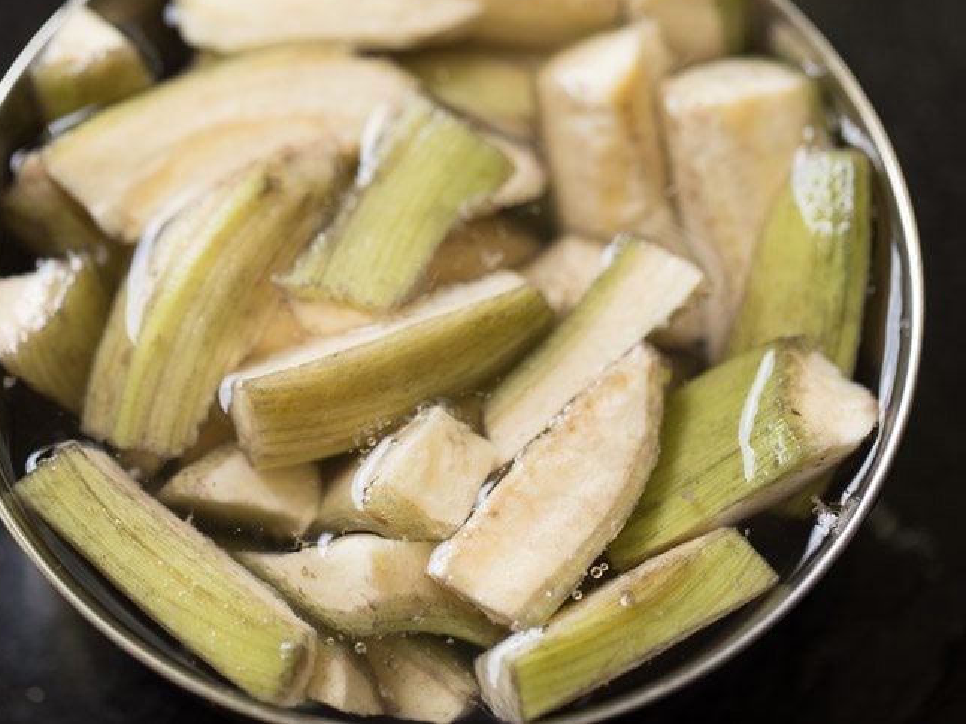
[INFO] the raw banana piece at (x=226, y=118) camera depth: 13.3 inches.
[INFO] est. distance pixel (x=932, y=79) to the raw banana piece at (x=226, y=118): 6.0 inches.
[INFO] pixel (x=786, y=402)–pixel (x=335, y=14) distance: 3.8 inches.
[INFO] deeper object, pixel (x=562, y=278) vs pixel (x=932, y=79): Pixel (x=932, y=79).
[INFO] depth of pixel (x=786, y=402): 12.3 inches.
